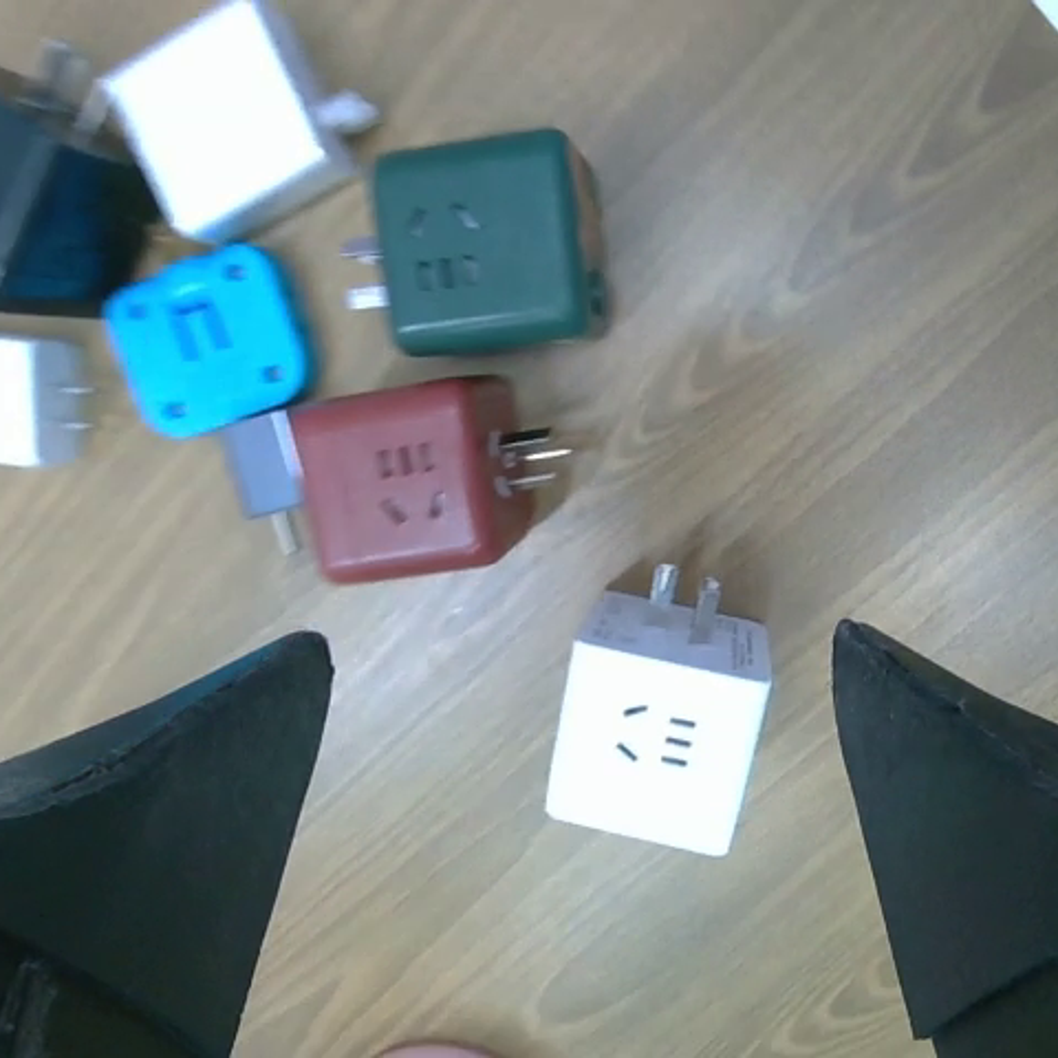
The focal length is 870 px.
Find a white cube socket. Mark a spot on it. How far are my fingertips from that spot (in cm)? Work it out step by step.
Where the fingertips would meet: at (577, 648), depth ≈ 14.9 cm
White cube socket: at (660, 728), depth ≈ 25.8 cm
Ahead = object depth - fingertip depth = 25.8 - 14.9 = 10.9 cm
Right of the fingertips ≈ 2.1 cm
Down from the fingertips ≈ 3.8 cm
Distance = √(ahead² + right² + down²) = √(10.9² + 2.1² + 3.8²) = 11.7 cm
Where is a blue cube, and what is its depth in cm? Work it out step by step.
Location: (208, 338)
Edge pixels: (121, 370), (301, 310)
Apparent span = √((301 - 121)² + (370 - 310)²) = 190 px
Actual span ≈ 6.9 cm
Distance = focal length × actual span / apparent span = 870 × 6.9 / 190 = 31.6 cm
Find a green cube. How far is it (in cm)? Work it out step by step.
Location: (483, 239)
Edge pixels: (473, 140), (508, 351)
Apparent span = √((508 - 473)² + (351 - 140)²) = 214 px
Actual span ≈ 5.8 cm
Distance = focal length × actual span / apparent span = 870 × 5.8 / 214 = 23.6 cm
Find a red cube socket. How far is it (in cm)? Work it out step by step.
Location: (411, 474)
Edge pixels: (303, 498), (525, 463)
Apparent span = √((525 - 303)² + (498 - 463)²) = 225 px
Actual span ≈ 7.0 cm
Distance = focal length × actual span / apparent span = 870 × 7.0 / 225 = 27.1 cm
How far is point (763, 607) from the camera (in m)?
0.31
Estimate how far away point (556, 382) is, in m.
0.30
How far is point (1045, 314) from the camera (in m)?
0.28
